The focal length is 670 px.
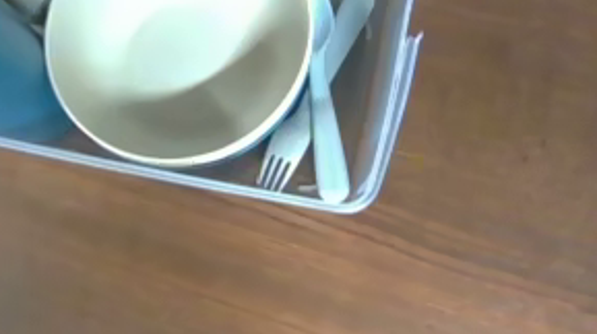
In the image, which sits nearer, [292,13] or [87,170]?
[292,13]

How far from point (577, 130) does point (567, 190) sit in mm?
42

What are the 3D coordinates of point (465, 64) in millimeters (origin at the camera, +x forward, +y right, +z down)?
(499, 115, -72)

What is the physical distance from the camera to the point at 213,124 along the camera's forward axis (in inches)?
17.63

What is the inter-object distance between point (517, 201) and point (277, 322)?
0.18 metres

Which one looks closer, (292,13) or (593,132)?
(292,13)

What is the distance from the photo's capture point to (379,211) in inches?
19.09

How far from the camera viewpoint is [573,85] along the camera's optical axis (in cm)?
49.5

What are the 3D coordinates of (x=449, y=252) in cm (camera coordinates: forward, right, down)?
(48.0, 10.0, 5.9)

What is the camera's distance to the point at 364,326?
47.2cm

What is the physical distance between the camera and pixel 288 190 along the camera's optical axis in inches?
19.12

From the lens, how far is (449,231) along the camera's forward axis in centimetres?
48.2

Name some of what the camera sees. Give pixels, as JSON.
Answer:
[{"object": "container", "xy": [393, 75]}]

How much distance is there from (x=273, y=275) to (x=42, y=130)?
0.19 m

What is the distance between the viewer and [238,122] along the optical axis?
1.453 ft

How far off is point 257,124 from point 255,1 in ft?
0.31

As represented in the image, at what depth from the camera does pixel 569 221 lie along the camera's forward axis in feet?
1.58
